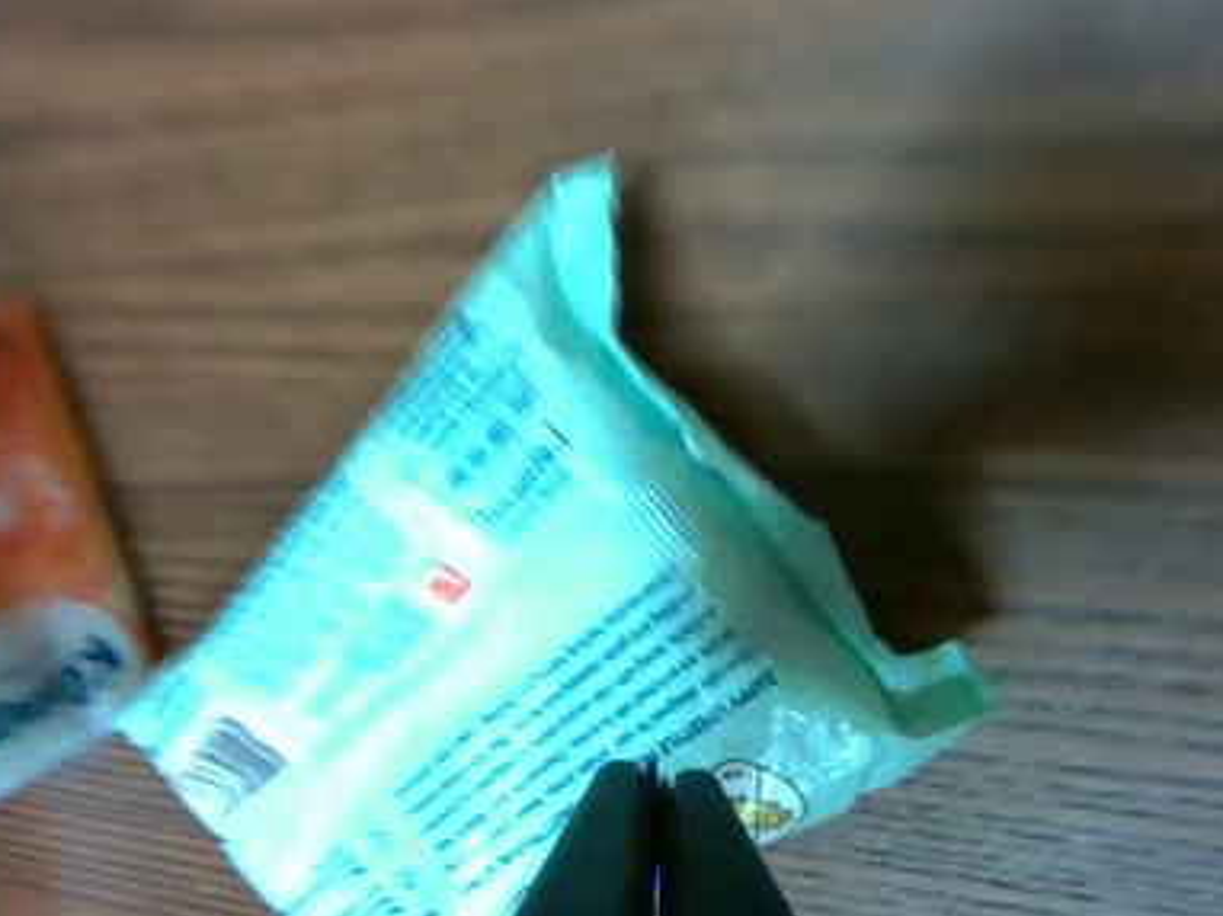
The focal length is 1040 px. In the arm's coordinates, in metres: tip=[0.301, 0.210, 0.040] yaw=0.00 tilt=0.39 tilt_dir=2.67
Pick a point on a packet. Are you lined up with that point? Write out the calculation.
Packet: at (542, 600)
Going straight down, the gripper lands at: (732, 708)
Offset right in the image ≈ -0.025 m
Offset up in the image ≈ 0.008 m
Image right, in the arm's axes = (cos(yaw), sin(yaw)) = (cos(0.00), sin(0.00)) = (1.000, 0.000)
Image up, in the arm's axes = (-sin(yaw), cos(yaw)) = (0.000, 1.000)
Move = offset right · image right + offset up · image up = -0.025 · (1.000, 0.000) + 0.008 · (0.000, 1.000) = (-0.025, 0.008) m
New position = tip + move = (0.301, 0.210) + (-0.025, 0.008) = (0.276, 0.218) m
Length of the move = √((-0.025)² + 0.008²) = 0.026 m
Lined up (within 0.02 m)? 0.026 ≥ 0.02, so no
